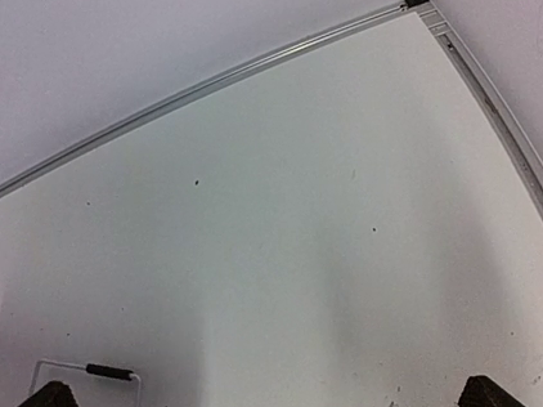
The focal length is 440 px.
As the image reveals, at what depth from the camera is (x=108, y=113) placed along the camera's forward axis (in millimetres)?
623

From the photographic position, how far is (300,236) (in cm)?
39.3

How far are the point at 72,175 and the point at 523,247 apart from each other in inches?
22.18

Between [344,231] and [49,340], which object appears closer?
[344,231]

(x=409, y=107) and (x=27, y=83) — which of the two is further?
(x=27, y=83)

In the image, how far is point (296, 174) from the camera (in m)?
0.430

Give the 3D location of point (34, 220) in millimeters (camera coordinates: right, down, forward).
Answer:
(-342, 27, 577)

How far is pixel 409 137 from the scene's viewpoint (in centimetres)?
39.9

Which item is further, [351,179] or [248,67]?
[248,67]

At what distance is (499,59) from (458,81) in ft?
0.198

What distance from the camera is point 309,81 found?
19.30 inches

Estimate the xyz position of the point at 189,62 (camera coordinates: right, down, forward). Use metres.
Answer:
(-0.110, -0.190, 0.571)

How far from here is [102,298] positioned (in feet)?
1.478

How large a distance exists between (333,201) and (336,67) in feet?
0.576

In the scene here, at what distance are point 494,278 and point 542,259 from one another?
1.64 inches

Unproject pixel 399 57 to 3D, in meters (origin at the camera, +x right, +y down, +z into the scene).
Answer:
(0.141, -0.159, 0.454)

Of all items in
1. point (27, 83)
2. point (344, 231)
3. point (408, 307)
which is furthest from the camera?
point (27, 83)

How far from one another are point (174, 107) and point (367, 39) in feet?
0.870

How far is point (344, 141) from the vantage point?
428 mm

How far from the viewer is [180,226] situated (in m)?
0.456

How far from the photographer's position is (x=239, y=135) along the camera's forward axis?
0.489 metres

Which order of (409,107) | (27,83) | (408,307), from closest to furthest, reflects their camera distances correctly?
(408,307) → (409,107) → (27,83)

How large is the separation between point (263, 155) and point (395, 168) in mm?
142
